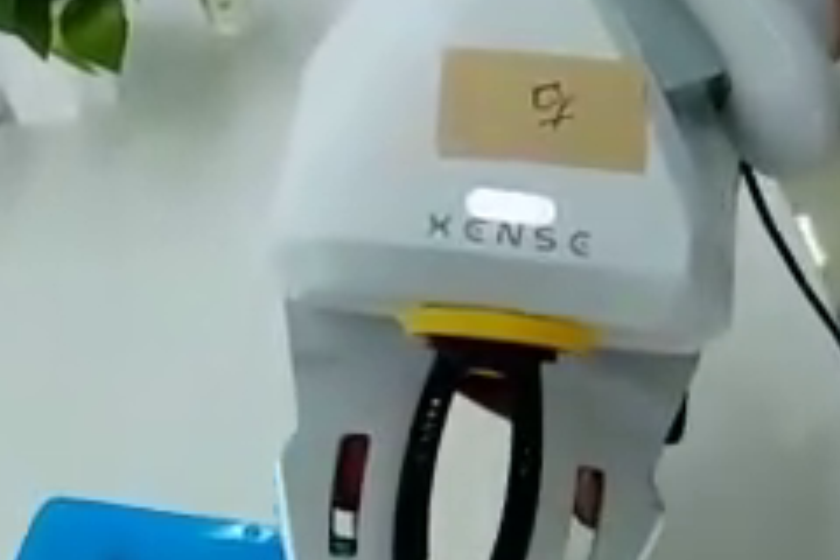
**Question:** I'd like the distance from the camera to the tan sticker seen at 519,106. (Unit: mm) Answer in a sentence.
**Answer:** In this image, the depth of the tan sticker seen at 519,106 is roughly 85 millimetres.

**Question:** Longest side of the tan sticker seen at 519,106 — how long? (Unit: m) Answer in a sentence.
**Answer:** A ruler laid along the tan sticker seen at 519,106 would read about 0.025 metres.

